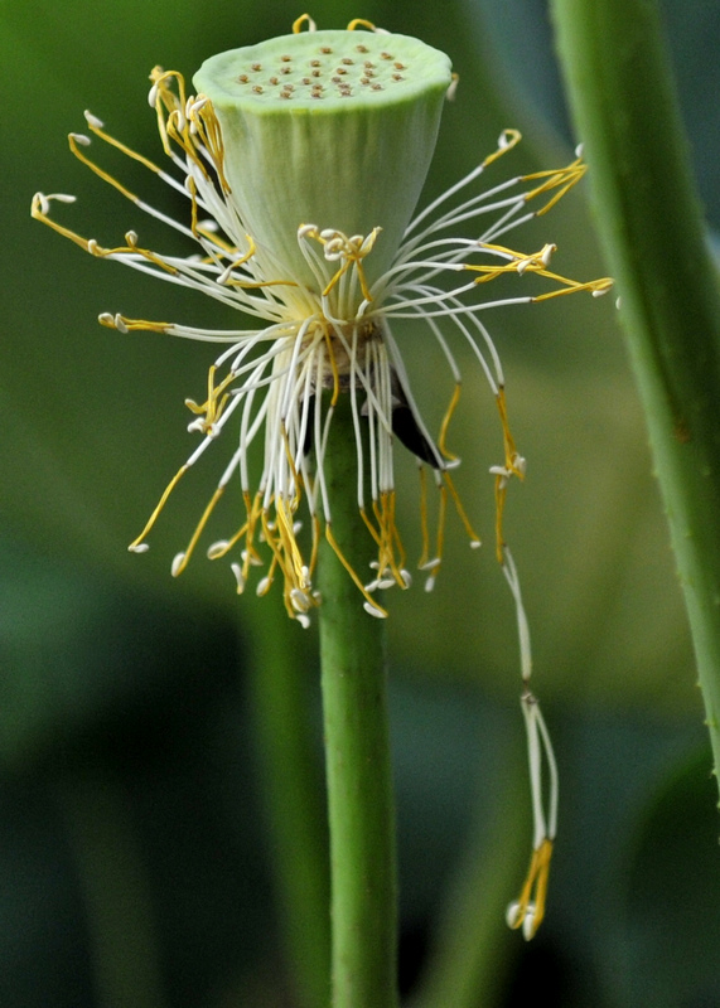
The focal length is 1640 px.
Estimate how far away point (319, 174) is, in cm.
24.9
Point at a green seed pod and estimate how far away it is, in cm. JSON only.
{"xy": [327, 135], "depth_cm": 24.5}
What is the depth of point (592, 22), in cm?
22.5
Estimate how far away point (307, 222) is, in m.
0.26
